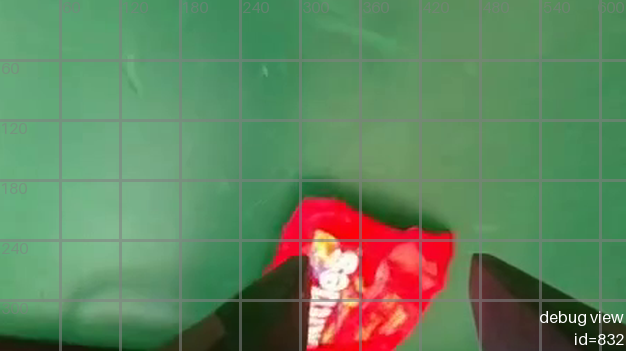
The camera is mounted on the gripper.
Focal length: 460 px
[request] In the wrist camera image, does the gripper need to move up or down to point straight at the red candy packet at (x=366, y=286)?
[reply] down
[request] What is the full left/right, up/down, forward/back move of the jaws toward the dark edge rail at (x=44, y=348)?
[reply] left 13.7 centimetres, down 6.5 centimetres and forward 5.4 centimetres
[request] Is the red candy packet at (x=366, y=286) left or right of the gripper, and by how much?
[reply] left 0.6 centimetres
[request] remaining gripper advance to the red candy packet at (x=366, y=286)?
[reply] ~5.6 centimetres
